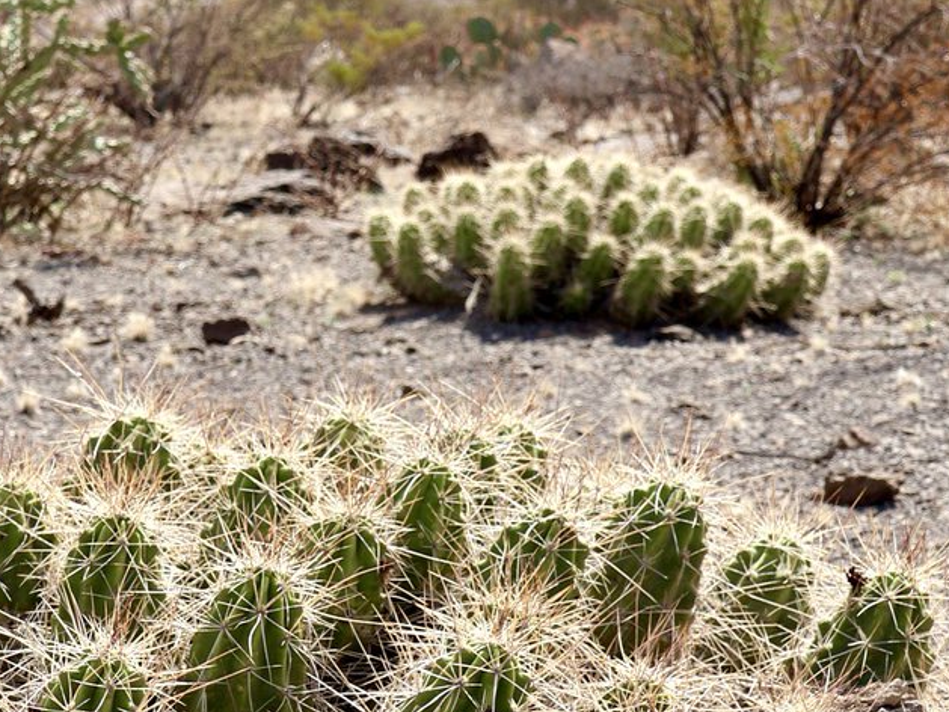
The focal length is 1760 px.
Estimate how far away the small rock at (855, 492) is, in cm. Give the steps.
Edge pixels: (822, 491), (899, 490)
Actual size ~ 20.2 cm
Apparent size = sqrt((899 - 822)**2 + (491 - 490)**2) = 77 px
Distance = focal length * actual size / apparent size = 1760 * 20.2 / 77 = 461.7 cm
